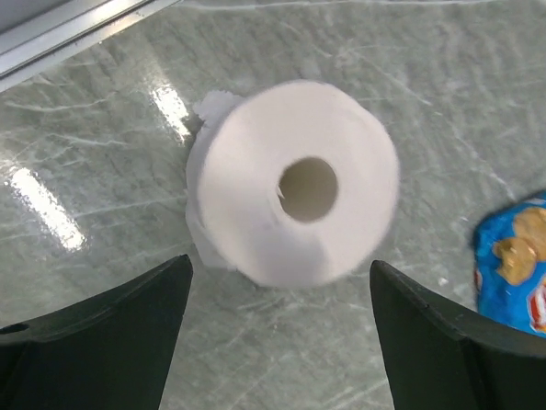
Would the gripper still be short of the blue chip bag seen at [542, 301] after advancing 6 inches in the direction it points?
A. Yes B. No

B

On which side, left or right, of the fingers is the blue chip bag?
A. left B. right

B

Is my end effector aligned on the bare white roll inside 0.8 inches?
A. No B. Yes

B

